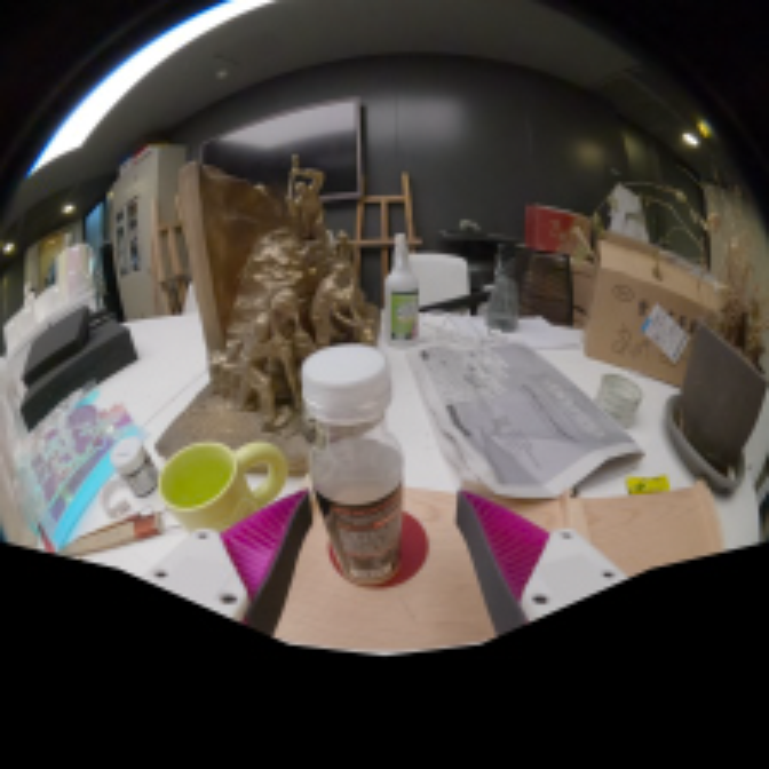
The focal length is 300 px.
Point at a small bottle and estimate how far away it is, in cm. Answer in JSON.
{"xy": [355, 461], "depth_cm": 13.2}
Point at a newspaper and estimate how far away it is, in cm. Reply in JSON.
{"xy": [509, 420], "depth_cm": 38.5}
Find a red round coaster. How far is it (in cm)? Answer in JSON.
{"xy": [413, 533], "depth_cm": 25.4}
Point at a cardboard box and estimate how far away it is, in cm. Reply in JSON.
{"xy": [629, 290], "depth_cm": 45.2}
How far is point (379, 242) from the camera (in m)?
1.972
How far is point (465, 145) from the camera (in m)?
1.590
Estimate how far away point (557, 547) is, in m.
0.082
